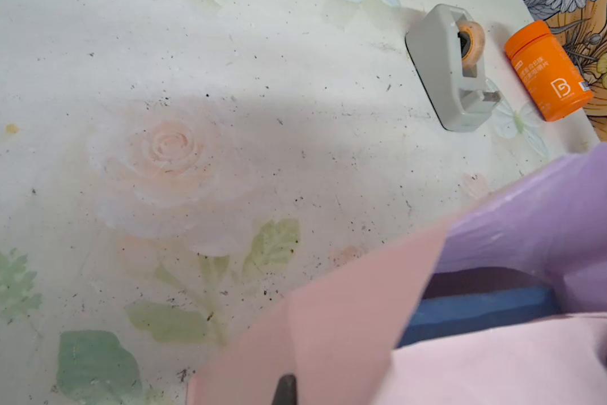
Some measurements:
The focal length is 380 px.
What is the maximum extent of the orange bottle, in centimetres?
=> Best guess, 11.3 cm.
